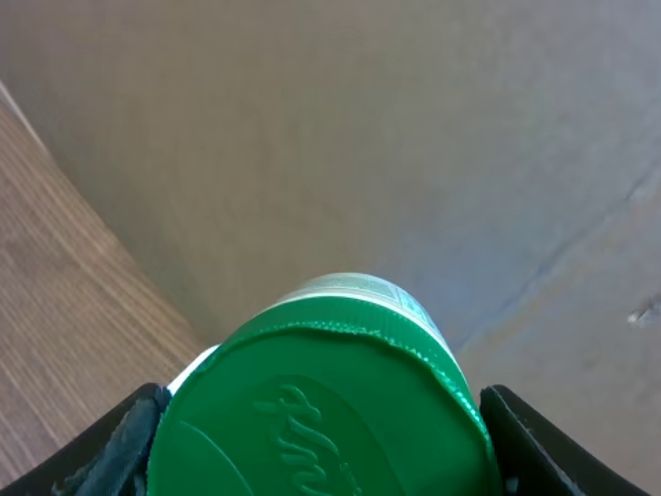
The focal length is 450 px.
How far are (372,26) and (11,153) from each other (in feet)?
1.059

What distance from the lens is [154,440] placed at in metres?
0.084

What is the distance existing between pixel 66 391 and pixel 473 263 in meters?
0.241

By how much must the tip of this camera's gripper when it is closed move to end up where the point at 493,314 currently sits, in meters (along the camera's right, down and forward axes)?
(0.086, 0.001, 0.143)

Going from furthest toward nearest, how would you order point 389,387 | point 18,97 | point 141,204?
point 18,97 → point 141,204 → point 389,387

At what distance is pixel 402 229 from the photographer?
10.17 inches

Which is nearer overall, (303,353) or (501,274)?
(303,353)

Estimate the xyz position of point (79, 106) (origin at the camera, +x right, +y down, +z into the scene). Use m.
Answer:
(-0.224, -0.126, 0.398)

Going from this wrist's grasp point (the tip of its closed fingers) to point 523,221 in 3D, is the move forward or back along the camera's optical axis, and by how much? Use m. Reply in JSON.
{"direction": "forward", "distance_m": 0.128}

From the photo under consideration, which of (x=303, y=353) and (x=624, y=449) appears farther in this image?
(x=624, y=449)

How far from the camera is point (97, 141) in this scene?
1.267 ft

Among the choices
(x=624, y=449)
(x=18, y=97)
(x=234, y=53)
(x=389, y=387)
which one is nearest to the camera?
(x=389, y=387)

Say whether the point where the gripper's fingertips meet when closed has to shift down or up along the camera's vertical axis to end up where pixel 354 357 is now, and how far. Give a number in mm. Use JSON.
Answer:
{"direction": "up", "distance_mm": 17}

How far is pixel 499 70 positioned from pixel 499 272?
101mm

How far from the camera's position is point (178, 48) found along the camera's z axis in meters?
0.332

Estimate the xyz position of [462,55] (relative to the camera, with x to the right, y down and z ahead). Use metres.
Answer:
(0.068, -0.098, 0.227)

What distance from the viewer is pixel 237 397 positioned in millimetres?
74

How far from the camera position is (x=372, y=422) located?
7.2cm

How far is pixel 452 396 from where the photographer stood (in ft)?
0.235

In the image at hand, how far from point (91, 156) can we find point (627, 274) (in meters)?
0.402

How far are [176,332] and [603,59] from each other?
309 millimetres

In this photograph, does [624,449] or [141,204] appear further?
[141,204]

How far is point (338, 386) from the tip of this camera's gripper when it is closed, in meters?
0.026

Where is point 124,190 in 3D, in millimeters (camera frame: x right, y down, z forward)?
(-171, -47, 371)

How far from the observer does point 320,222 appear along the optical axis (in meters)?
0.287

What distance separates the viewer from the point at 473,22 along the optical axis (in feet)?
0.729

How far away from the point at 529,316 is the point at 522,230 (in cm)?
4.4
